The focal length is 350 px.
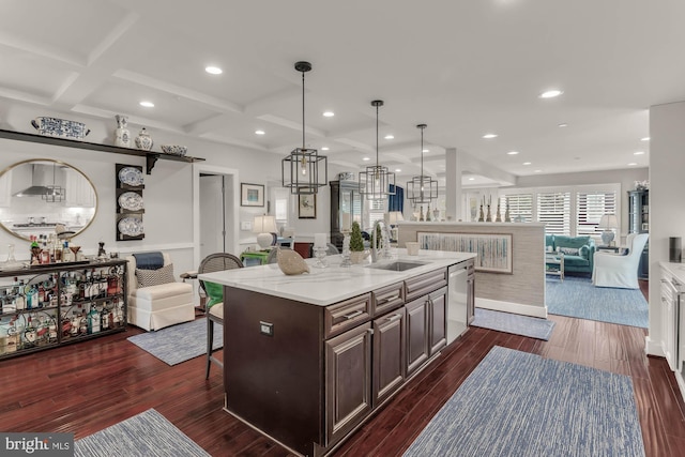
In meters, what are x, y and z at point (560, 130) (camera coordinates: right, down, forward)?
(2.92, -1.32, 4.72)

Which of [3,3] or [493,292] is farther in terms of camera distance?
[493,292]

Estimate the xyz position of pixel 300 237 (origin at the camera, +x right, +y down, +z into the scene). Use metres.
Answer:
(-0.92, 0.19, 7.63)

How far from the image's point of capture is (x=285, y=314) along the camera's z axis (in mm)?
1974

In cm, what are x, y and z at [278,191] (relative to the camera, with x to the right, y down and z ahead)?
(-127, -75, 703)

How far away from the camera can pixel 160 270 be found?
14.9 ft

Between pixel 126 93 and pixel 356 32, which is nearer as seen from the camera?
pixel 356 32

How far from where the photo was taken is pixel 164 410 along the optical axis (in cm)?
239

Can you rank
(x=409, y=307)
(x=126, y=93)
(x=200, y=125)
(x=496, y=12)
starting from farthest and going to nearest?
(x=200, y=125) → (x=126, y=93) → (x=409, y=307) → (x=496, y=12)

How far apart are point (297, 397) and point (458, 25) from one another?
2.37m

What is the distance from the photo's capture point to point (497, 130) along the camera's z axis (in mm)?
4754

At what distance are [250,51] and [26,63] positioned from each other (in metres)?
2.12

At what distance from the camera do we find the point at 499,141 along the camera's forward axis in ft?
18.2

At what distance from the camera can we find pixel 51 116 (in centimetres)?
397

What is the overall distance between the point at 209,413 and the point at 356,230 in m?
1.77

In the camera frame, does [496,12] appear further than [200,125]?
No

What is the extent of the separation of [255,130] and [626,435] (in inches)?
200

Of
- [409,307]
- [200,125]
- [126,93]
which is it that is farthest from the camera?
[200,125]

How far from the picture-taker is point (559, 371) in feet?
9.77

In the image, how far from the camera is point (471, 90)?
324cm

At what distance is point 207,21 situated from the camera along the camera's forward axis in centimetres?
211

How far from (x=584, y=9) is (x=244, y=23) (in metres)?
1.94

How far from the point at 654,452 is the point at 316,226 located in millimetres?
6269
